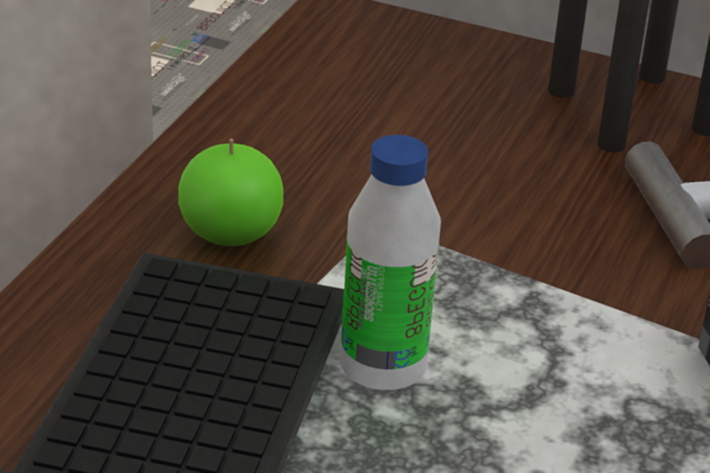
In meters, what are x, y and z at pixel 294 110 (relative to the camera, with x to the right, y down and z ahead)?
(-0.043, -0.090, 1.198)

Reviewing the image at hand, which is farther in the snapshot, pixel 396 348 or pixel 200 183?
pixel 200 183

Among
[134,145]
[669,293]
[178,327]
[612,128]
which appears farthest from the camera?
[134,145]

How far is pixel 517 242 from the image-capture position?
107.8cm

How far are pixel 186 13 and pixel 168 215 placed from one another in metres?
1.855

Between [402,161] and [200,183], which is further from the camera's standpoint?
[200,183]

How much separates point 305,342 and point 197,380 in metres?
0.069

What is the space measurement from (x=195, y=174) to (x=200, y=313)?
10.1 cm

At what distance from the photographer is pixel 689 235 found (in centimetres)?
105.1

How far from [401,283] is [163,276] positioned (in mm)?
166

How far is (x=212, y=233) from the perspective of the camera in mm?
1032

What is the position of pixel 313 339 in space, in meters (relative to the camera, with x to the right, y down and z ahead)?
(-0.024, 0.059, 0.962)

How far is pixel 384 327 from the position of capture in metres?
0.925

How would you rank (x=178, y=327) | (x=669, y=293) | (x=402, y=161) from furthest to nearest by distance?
(x=669, y=293), (x=178, y=327), (x=402, y=161)

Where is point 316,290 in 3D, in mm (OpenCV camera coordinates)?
(-22, 32, 996)

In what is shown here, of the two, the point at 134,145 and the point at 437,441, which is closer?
the point at 437,441

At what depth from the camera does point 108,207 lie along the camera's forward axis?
3.566 feet

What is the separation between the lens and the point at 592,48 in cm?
134.1

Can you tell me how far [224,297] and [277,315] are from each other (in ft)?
0.115

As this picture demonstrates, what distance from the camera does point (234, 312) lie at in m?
0.978

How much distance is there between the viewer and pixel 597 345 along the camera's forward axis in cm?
99.4

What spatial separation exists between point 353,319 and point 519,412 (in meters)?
0.107

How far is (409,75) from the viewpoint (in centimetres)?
124.8
